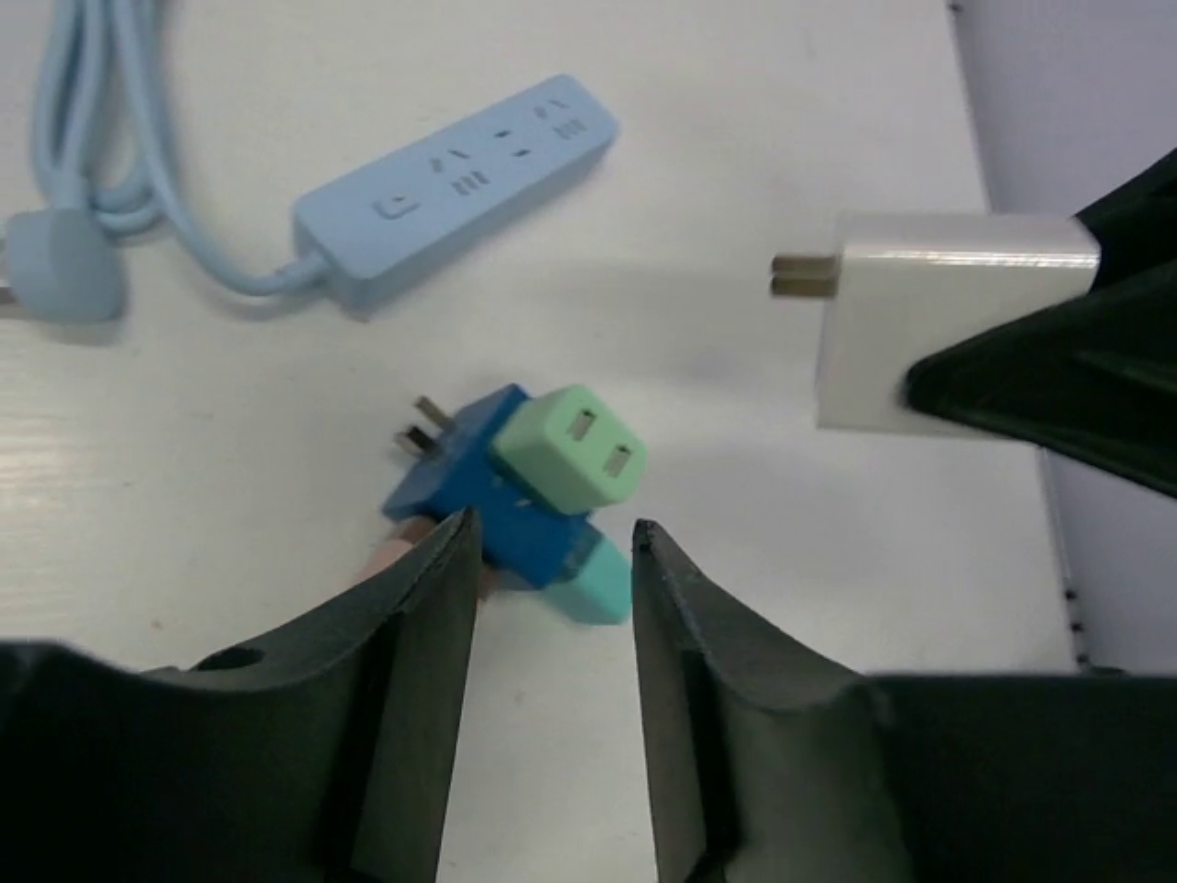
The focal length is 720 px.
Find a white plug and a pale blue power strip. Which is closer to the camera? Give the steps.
White plug: pixel (913, 284), depth ~ 16.8 cm
Pale blue power strip: pixel (394, 219), depth ~ 29.2 cm
Comparison: 16.8 < 29.2
Answer: white plug
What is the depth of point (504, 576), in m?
0.28
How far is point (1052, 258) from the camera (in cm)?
15.9
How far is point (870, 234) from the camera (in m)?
0.17
